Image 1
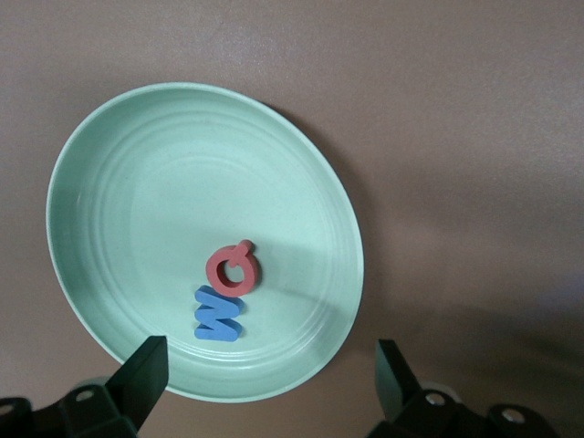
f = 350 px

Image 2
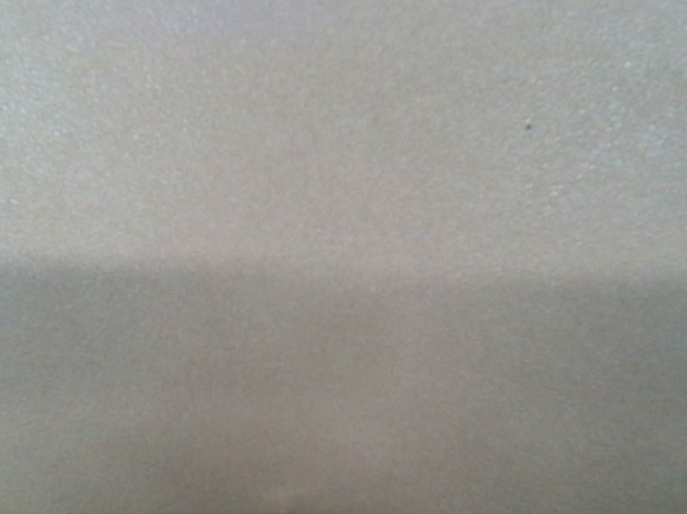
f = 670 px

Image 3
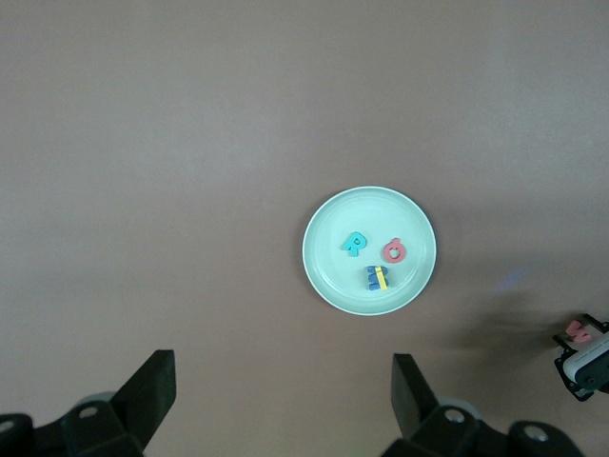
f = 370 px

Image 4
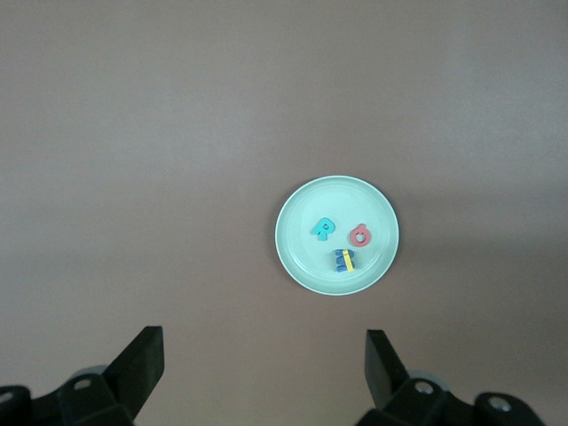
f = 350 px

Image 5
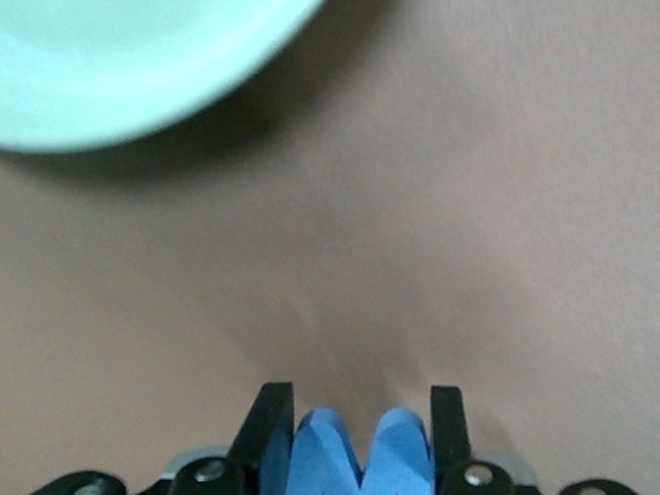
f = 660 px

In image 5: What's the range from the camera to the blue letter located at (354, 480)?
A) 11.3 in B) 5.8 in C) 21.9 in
B) 5.8 in
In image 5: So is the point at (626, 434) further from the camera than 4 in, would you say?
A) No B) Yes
B) Yes
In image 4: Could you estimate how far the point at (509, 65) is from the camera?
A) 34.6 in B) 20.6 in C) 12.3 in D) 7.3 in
B) 20.6 in
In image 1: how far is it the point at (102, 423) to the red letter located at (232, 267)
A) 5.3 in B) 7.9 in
A) 5.3 in
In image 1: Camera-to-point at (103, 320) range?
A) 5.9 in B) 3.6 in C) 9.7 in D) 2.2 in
C) 9.7 in
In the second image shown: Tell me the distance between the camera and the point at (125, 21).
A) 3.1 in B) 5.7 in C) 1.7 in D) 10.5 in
B) 5.7 in
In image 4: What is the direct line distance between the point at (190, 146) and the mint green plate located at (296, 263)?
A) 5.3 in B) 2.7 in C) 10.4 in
C) 10.4 in
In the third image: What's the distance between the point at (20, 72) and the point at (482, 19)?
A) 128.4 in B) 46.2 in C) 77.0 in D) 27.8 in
D) 27.8 in
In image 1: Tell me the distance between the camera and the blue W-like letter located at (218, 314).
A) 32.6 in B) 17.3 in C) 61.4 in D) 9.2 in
D) 9.2 in
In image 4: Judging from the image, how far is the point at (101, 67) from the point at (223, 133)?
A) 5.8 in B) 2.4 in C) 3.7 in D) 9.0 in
D) 9.0 in
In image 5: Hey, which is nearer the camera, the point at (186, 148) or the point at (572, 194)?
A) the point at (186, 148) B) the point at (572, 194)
B) the point at (572, 194)
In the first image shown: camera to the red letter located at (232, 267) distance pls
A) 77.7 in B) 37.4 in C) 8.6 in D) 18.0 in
C) 8.6 in
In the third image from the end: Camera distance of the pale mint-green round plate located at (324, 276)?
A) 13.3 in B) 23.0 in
B) 23.0 in
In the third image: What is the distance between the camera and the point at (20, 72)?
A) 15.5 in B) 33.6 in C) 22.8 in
C) 22.8 in
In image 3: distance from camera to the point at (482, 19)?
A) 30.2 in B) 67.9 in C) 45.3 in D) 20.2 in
D) 20.2 in
